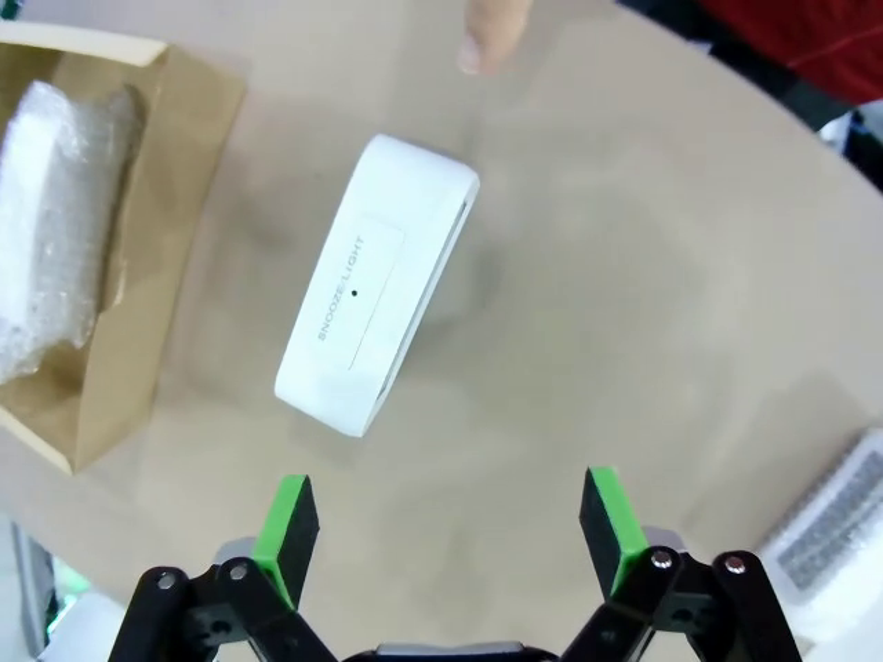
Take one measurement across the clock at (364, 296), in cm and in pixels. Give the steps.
Physical span ≈ 13.0 cm
Opposite edges: (312, 415), (429, 151)
Apparent span = sqrt((429 - 312)^2 + (415 - 151)^2) = 289 px
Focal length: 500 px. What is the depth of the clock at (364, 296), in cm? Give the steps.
Distance = focal length * physical span / apparent span = 500 * 13.0 / 289 = 22.5 cm
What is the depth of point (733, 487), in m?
0.29
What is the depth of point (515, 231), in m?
0.27
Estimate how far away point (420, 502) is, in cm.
31.2
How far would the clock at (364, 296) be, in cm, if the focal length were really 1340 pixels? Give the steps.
Distance = focal length * physical span / apparent span = 1340 * 13.0 / 289 = 60.3 cm
